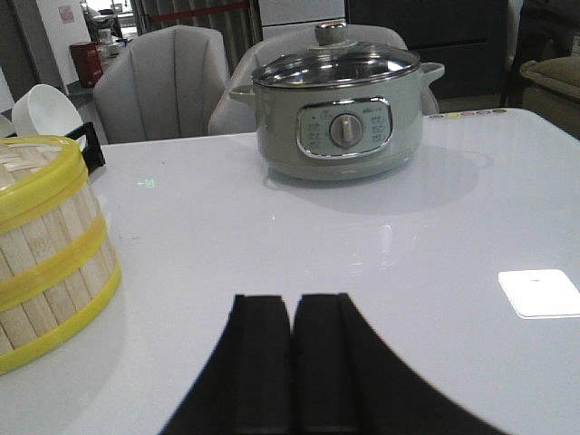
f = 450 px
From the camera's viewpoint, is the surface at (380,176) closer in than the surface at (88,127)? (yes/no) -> Yes.
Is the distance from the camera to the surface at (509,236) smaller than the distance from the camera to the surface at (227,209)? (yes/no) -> Yes.
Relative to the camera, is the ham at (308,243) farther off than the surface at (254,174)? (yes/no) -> No ham in view, so I can't say.
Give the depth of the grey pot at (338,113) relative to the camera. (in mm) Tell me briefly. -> Looks like 542 millimetres.
